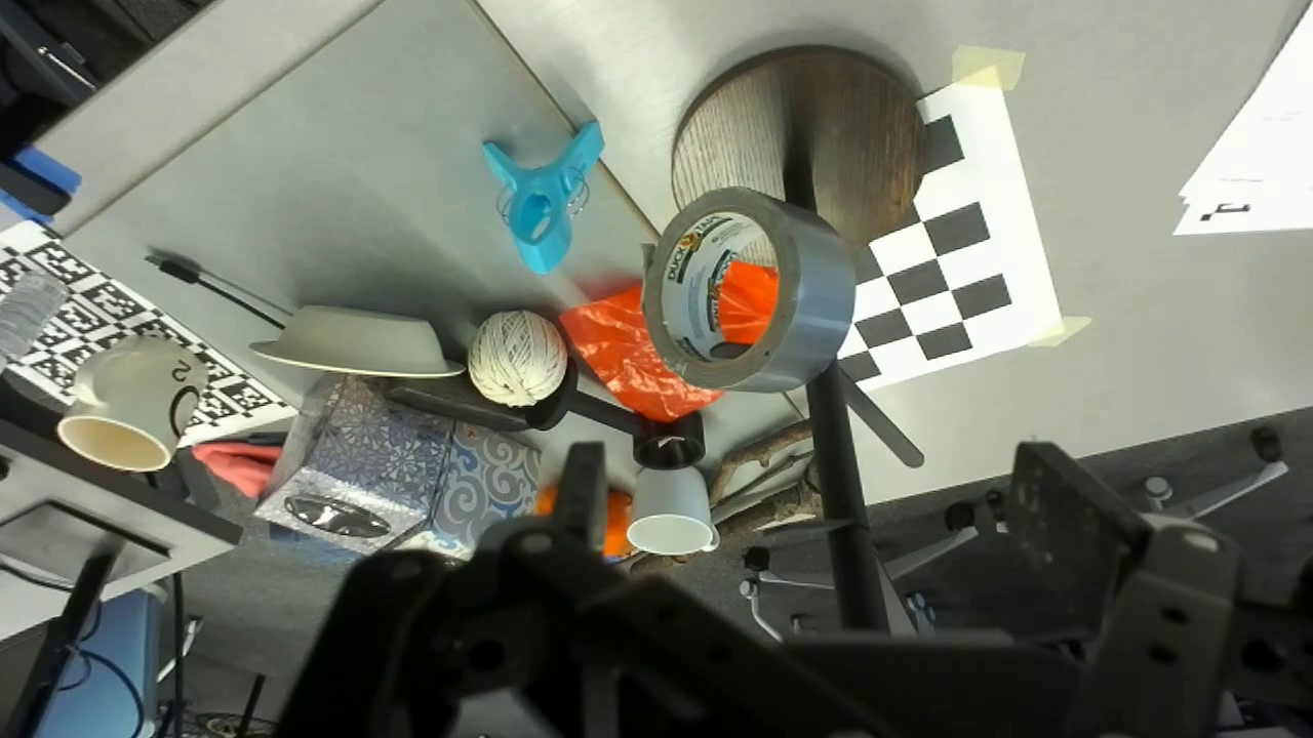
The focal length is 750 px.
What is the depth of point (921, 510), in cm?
204.3
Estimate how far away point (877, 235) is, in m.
0.561
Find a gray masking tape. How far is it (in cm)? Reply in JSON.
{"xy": [731, 216], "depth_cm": 38.8}
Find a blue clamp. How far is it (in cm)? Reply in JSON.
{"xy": [545, 188], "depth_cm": 46.5}
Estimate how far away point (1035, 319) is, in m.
0.650
